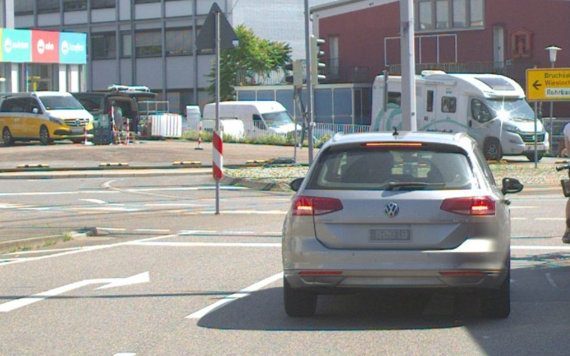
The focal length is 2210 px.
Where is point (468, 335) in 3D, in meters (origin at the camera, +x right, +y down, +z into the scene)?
(1.35, 1.15, 16.25)

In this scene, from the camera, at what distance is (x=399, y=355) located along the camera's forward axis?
14800 mm

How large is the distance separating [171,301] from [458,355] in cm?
493

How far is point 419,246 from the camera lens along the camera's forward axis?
54.9 ft

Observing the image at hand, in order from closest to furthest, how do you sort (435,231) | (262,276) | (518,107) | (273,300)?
(435,231) < (273,300) < (262,276) < (518,107)

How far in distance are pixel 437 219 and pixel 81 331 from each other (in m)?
2.81

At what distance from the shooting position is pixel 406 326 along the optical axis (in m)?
16.9

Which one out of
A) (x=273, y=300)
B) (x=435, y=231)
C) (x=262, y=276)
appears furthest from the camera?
(x=262, y=276)

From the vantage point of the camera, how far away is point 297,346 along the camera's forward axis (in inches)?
610

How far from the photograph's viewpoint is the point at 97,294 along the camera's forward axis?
1997cm

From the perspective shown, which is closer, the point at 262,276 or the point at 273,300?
the point at 273,300

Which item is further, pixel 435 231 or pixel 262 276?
pixel 262 276

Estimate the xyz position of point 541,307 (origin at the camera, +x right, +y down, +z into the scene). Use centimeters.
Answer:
(217, 109, 1867)

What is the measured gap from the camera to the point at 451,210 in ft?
54.7

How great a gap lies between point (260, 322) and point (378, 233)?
1.28 meters

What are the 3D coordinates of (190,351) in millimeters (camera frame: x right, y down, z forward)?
(-642, 1171, 15093)

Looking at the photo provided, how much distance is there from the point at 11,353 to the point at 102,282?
6559 millimetres

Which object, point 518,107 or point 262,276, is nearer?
point 262,276

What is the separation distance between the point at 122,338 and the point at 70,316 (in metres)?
1.83

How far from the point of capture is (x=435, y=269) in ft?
54.5

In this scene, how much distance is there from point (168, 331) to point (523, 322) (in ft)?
9.22

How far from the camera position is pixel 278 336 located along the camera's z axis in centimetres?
1617

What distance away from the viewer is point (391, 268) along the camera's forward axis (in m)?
16.7
